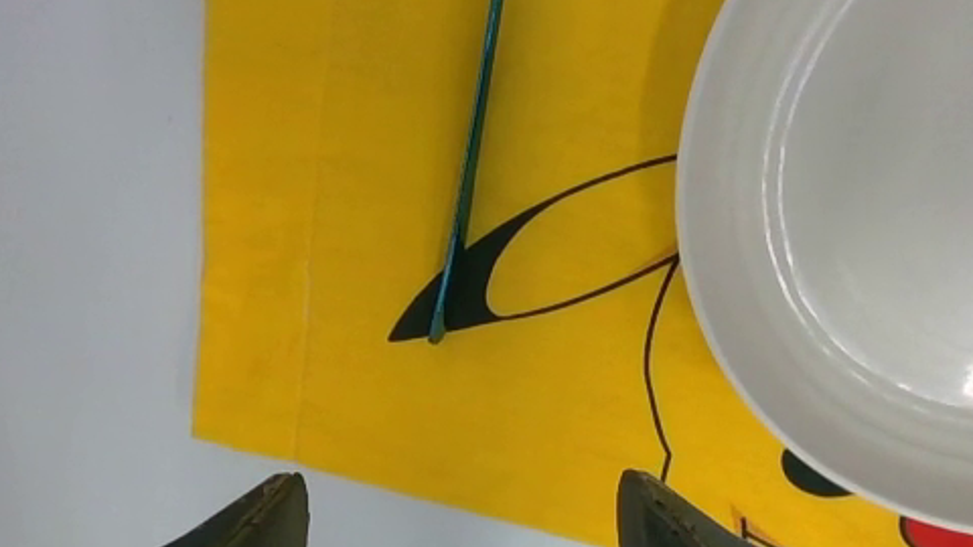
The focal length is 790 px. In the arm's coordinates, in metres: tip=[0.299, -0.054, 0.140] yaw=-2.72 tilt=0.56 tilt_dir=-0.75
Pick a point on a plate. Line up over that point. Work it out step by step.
Plate: at (886, 148)
Where the gripper would land: (553, 321)
Offset right in the image ~ 0.089 m
Offset up in the image ~ 0.055 m
Image right, in the arm's axes = (cos(yaw), sin(yaw)) = (cos(-2.72), sin(-2.72)) = (-0.912, -0.409)
Image up, in the arm's axes = (-sin(yaw), cos(yaw)) = (0.409, -0.912)
Move = offset right * image right + offset up * image up = 0.089 * (-0.912, -0.409) + 0.055 * (0.409, -0.912) = (-0.059, -0.087) m
New position = tip + move = (0.299, -0.054) + (-0.059, -0.087) = (0.240, -0.141) m
Distance to move = sqrt((-0.059)**2 + (-0.087)**2) = 0.105 m
Lined up before the move (within 0.02 m)? 0.105 >= 0.02, so no
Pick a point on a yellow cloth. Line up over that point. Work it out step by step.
Yellow cloth: at (343, 7)
Where the gripper would land: (553, 321)
Offset right in the image ~ -0.067 m
Offset up in the image ~ 0.096 m
Image right, in the arm's axes = (cos(yaw), sin(yaw)) = (cos(-2.72), sin(-2.72)) = (-0.912, -0.409)
Image up, in the arm's axes = (-sin(yaw), cos(yaw)) = (0.409, -0.912)
Move = offset right * image right + offset up * image up = -0.067 * (-0.912, -0.409) + 0.096 * (0.409, -0.912) = (0.100, -0.060) m
New position = tip + move = (0.299, -0.054) + (0.100, -0.060) = (0.399, -0.114) m
Distance to move = sqrt(0.100**2 + (-0.060)**2) = 0.117 m
Lined up before the move (within 0.02 m)? 0.117 >= 0.02, so no
